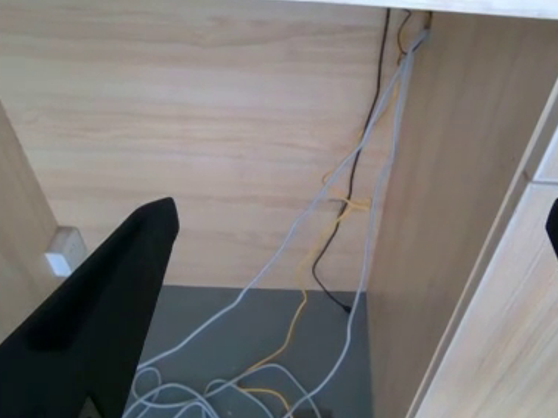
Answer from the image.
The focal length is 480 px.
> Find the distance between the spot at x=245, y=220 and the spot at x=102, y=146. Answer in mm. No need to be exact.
332mm
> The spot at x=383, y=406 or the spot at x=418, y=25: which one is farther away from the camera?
the spot at x=383, y=406
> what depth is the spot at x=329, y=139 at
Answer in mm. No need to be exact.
963mm
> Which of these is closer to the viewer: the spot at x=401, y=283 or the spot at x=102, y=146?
the spot at x=401, y=283
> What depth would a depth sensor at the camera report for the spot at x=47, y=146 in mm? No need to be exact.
1040mm
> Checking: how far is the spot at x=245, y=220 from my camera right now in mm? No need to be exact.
1134mm
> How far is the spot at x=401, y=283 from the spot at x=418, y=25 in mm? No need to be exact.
425mm
